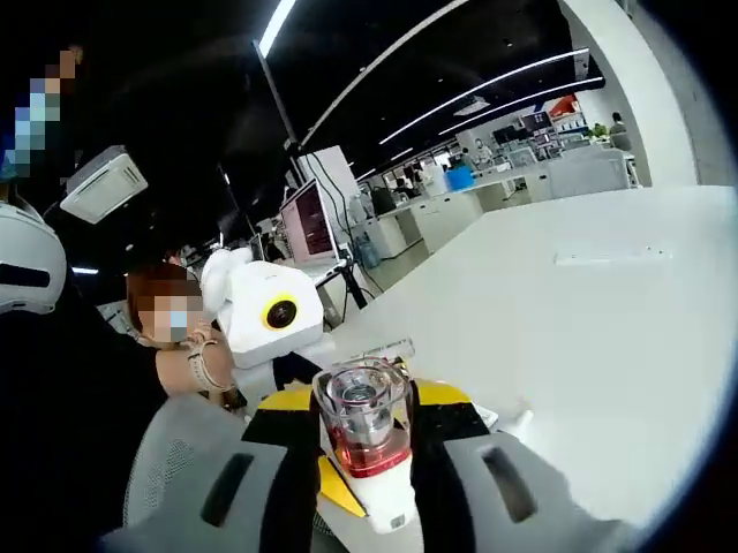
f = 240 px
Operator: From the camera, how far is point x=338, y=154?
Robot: 4393 mm
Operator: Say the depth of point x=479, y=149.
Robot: 4209 mm
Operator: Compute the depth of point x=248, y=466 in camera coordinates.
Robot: 44 mm
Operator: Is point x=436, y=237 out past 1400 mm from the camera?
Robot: Yes
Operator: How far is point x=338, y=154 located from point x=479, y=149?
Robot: 2928 mm
